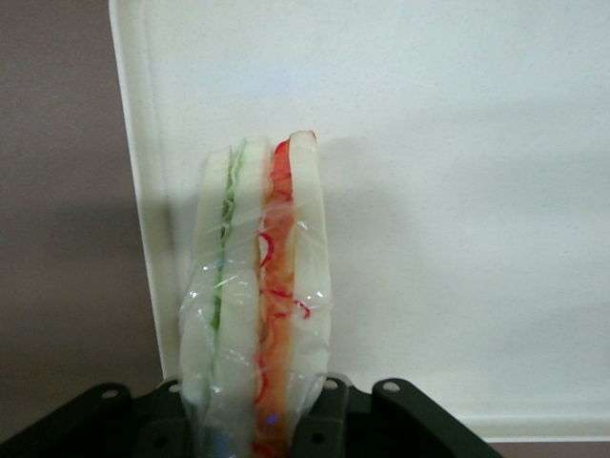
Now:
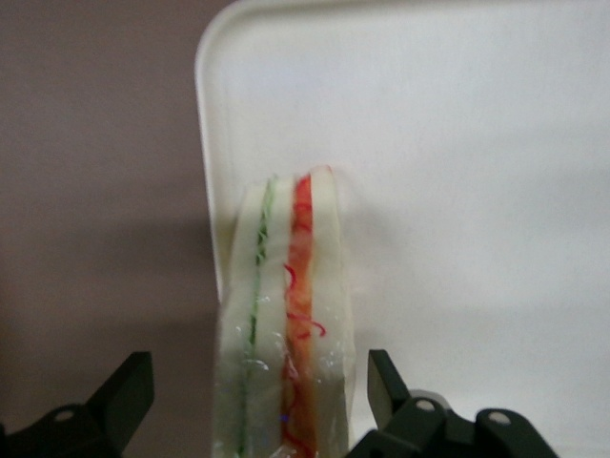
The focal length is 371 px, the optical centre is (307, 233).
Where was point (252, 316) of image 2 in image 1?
moved
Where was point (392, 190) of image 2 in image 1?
[330, 148]
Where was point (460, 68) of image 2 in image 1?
[400, 18]
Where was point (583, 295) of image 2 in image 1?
[516, 256]
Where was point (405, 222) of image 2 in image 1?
[344, 183]
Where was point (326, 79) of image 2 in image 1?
[259, 25]
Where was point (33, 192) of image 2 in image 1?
out of view
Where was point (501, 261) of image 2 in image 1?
[439, 224]
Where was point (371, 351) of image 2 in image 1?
on the gripper
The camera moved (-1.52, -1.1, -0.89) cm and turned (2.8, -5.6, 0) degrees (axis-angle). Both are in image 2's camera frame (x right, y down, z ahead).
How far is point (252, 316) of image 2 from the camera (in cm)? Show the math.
Same point in image 1: it moved, so can't triangulate
Estimated depth ≈ 14.5 cm
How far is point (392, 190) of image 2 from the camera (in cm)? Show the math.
Same point in image 1: (330, 148)
Lens distortion: small
Corrected for the turn = (330, 148) rotated by (-2.8, 5.6, 0) degrees = (366, 166)
Shift in x = 366 − 392 = -26 px
Pixels from centre = 366 − 307 = 59 px
Depth = (focal length × move right − pixels from centre × move ahead) ÷ shift = (371 × (-1.52) − 59 × (-0.89)) ÷ (-26) = (-563.92 − (-52.51)) ÷ (-26) = -511.41 ÷ (-26) = 19.7 cm
